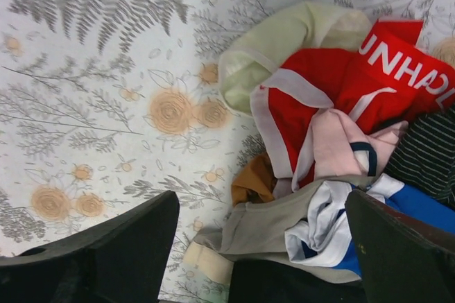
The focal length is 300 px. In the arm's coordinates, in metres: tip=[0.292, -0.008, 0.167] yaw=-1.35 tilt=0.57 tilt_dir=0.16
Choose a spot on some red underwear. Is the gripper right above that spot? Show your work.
Red underwear: at (314, 92)
Spot straight below the gripper: (258, 132)
Error right in the picture ≈ 0.051 m
Error up in the picture ≈ 0.037 m
Picture right, in the arm's axes = (cos(yaw), sin(yaw)) = (cos(-1.35), sin(-1.35)) = (0.219, -0.976)
Picture up, in the arm's axes = (-sin(yaw), cos(yaw)) = (0.976, 0.219)
Move = error right × picture right + error up × picture up = 0.051 × (0.219, -0.976) + 0.037 × (0.976, 0.219) = (0.047, -0.042) m
New position = tip + move = (0.292, -0.008) + (0.047, -0.042) = (0.339, -0.050) m
Length of the move = √(0.047² + (-0.042)²) = 0.063 m
Lined up (within 0.02 m)? 0.063 ≥ 0.02, so no
